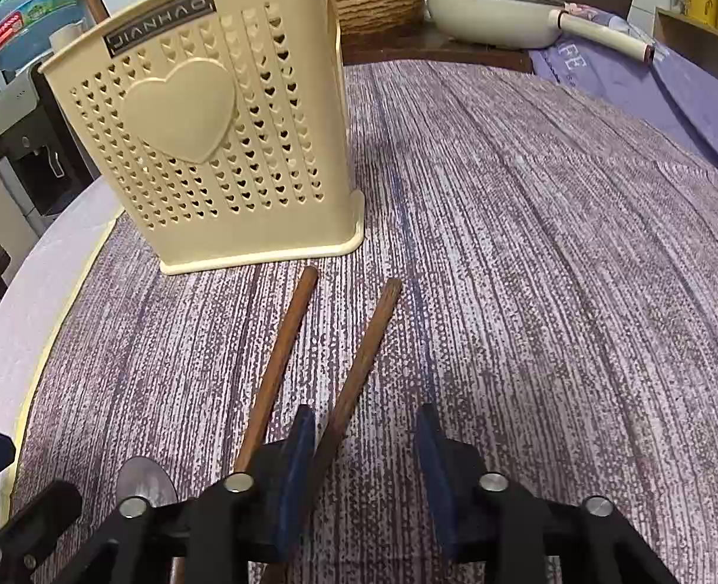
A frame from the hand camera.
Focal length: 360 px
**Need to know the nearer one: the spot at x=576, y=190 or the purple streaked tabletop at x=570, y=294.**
The purple streaked tabletop at x=570, y=294.

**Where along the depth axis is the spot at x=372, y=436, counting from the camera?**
129 mm.

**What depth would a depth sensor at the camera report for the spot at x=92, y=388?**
160 mm.

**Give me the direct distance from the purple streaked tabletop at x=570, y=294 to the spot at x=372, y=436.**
116 mm.

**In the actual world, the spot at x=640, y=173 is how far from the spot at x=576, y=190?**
88 mm.

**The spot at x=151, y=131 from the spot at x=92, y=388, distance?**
141 mm.

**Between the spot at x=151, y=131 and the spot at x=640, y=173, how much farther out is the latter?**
89 mm.

